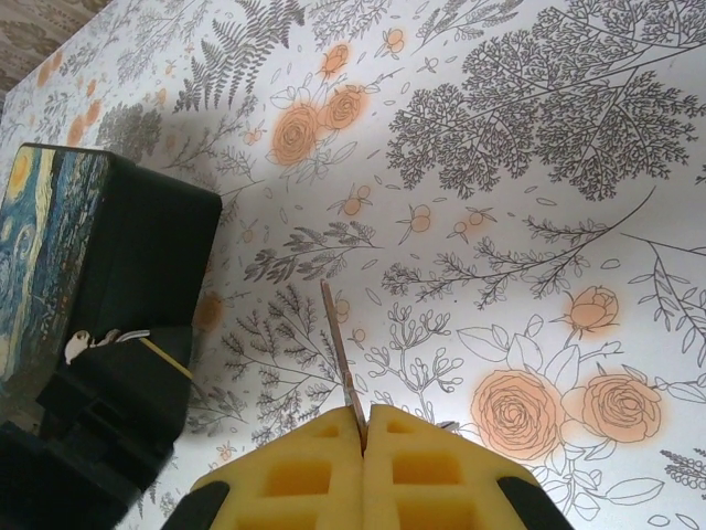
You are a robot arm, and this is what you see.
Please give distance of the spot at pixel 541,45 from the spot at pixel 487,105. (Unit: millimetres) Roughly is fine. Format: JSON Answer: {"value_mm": 37}
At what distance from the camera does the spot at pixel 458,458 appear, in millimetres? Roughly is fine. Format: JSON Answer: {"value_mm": 69}
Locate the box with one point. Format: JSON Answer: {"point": [78, 275]}
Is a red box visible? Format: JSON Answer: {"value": false}
